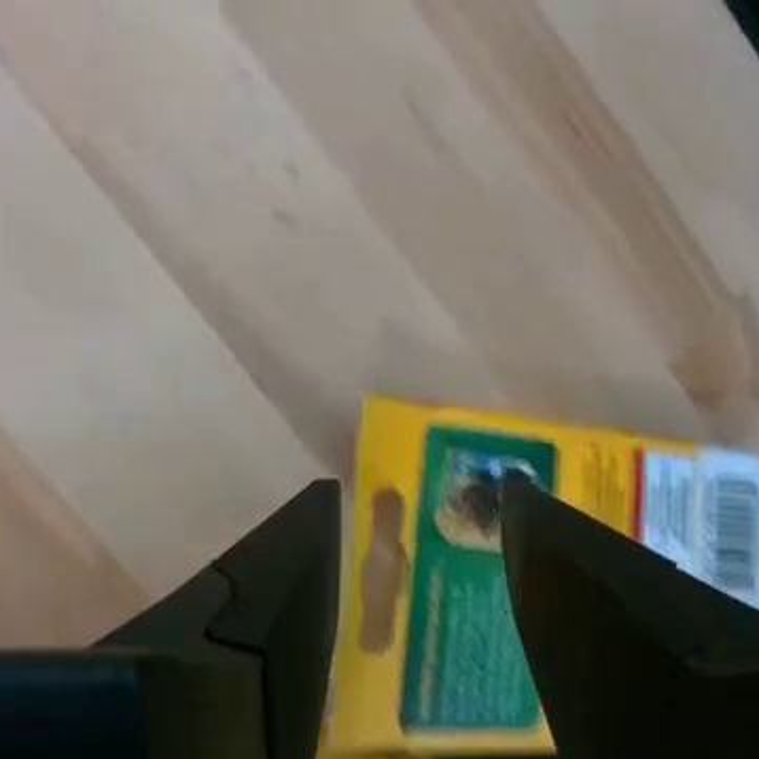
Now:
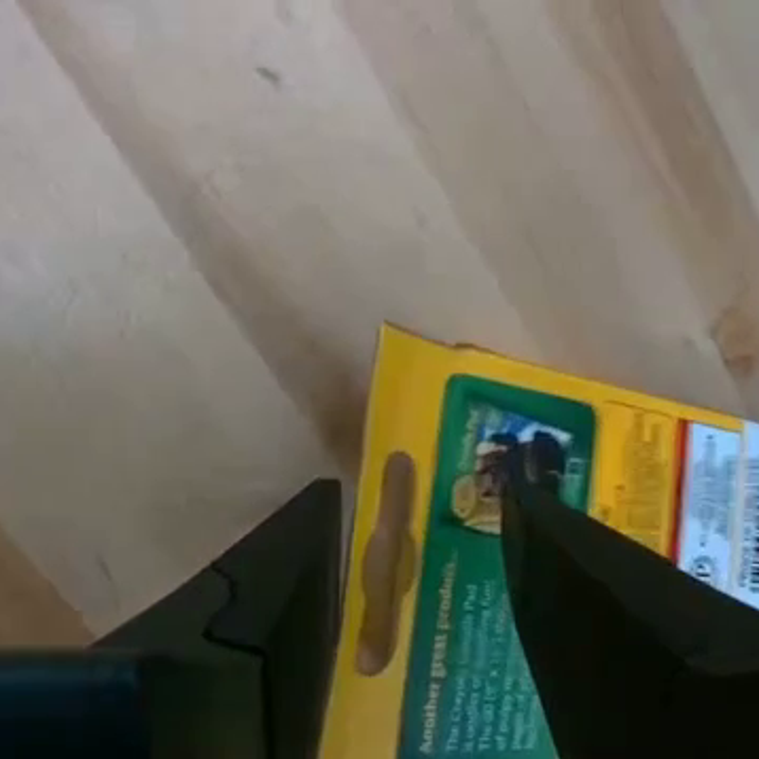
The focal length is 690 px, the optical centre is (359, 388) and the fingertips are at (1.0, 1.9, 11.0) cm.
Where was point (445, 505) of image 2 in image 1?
[431, 527]
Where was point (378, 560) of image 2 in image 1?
[373, 574]
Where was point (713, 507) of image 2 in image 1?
[672, 522]
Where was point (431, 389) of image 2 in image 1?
[412, 438]
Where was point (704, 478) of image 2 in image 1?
[662, 497]
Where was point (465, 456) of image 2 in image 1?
[445, 489]
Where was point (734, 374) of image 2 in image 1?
[699, 406]
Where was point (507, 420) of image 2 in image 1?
[480, 459]
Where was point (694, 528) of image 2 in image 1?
[655, 539]
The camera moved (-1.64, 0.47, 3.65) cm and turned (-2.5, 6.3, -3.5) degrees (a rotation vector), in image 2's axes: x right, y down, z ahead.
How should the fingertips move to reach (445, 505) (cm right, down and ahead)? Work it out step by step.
In image 1: (431, 527)
Lens distortion: small
With the camera's turn undone = (431, 527) rotated by (2.5, -6.3, 3.5) degrees = (347, 497)
Disparity in x = 347 - 445 = -98 px
Pixels from centre = 347 - 359 = -12 px
Depth = (focal length * move right - pixels from centre * move ahead) / disparity = (690 * (-1.64) - (-12) * 3.65) / (-98) = (-1131.6 - (-43.8)) / (-98) = -1087.8 / (-98) = 11.1 cm
Right of the camera = (x - centre x) * depth / focal length = (445 - 359) * 11.1 / 690 = 1.4 cm
Down from the camera = (y - centre y) * depth / focal length = (505 - 388) * 11.1 / 690 = 1.9 cm
From the fingertips = (right, down, depth) - fingertips = (1.4, 1.9, 11.1) - (1.0, 1.9, 11.0) = (0.4, 0.0, 0.1) cm
Would closing now pinch that exact spot? yes
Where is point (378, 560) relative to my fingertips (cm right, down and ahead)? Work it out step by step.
In image 1: (373, 574)
Lens distortion: small
With the camera's turn undone = (373, 574) rotated by (2.5, -6.3, 3.5) degrees = (287, 541)
Disparity in x = 287 - 378 = -91 px
Pixels from centre = 287 - 359 = -72 px
Depth = (focal length * move right - pixels from centre * move ahead) / disparity = (690 * (-1.64) - (-72) * 3.65) / (-91) = (-1131.6 - (-262.8)) / (-91) = -868.8 / (-91) = 9.5 cm
Right of the camera = (x - centre x) * depth / focal length = (378 - 359) * 9.5 / 690 = 0.3 cm
Down from the camera = (y - centre y) * depth / focal length = (560 - 388) * 9.5 / 690 = 2.4 cm
From the fingertips = (right, down, depth) - fingertips = (0.3, 2.4, 9.5) - (1.0, 1.9, 11.0) = (-0.7, 0.5, -1.5) cm
Would closing now pinch that exact spot? yes
